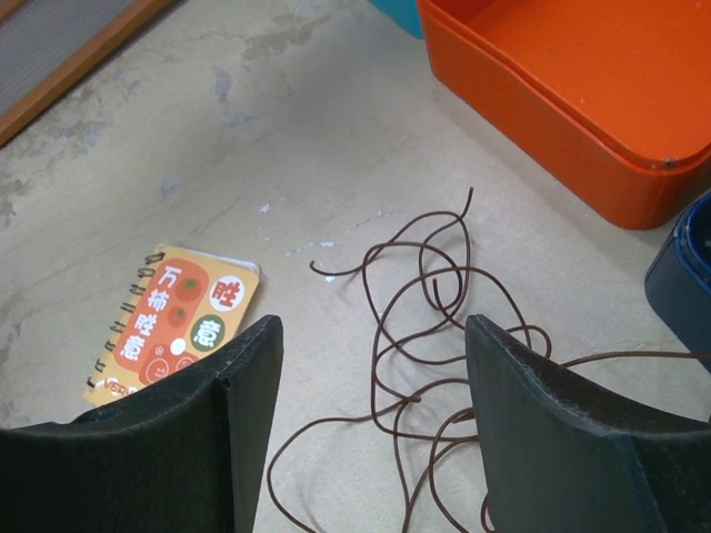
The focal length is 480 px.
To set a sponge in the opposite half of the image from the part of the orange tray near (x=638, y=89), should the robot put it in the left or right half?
left
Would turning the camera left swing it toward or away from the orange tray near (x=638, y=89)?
away from
